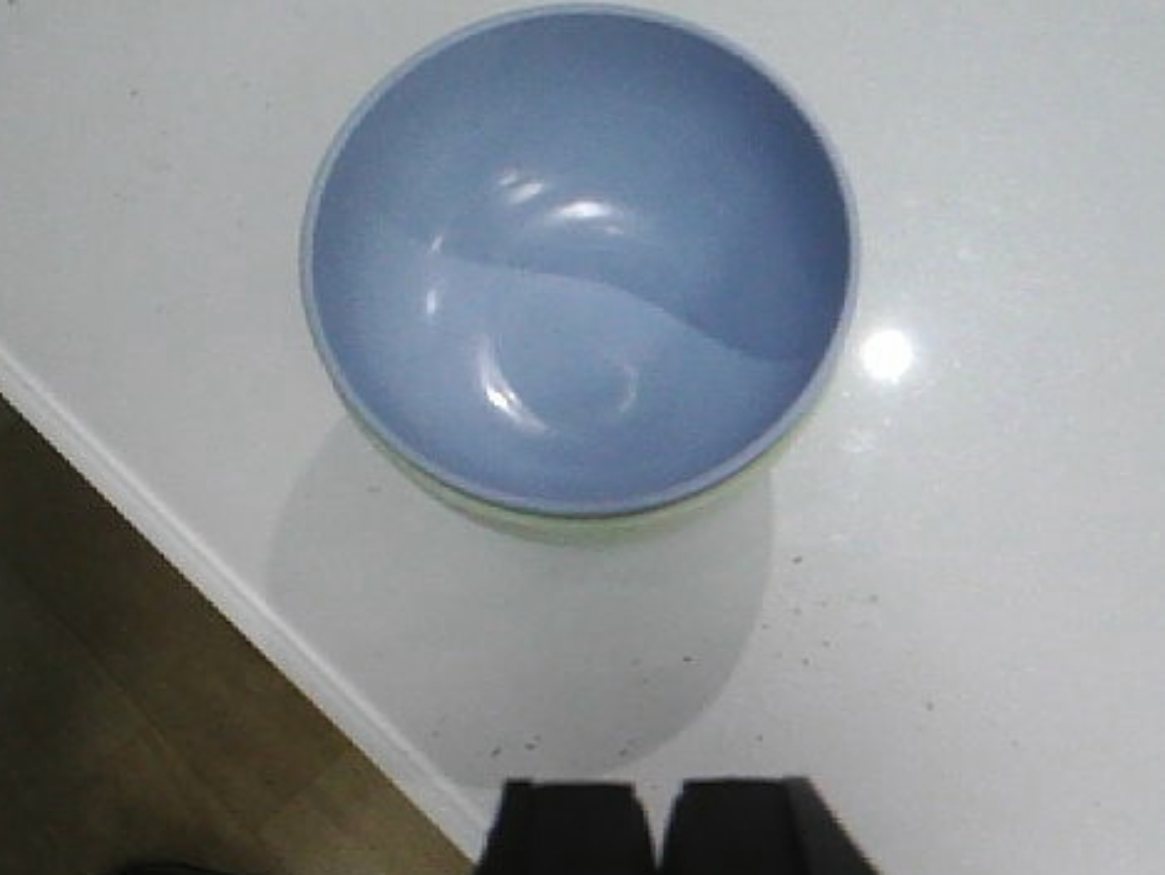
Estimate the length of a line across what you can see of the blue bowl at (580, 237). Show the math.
Actual span ≈ 13.3 cm
Edges: (304, 262), (850, 262)
Apparent span = 850 − 304 = 546 px
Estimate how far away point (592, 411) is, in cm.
34.3
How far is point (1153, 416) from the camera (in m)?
0.362
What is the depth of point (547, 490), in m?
0.325
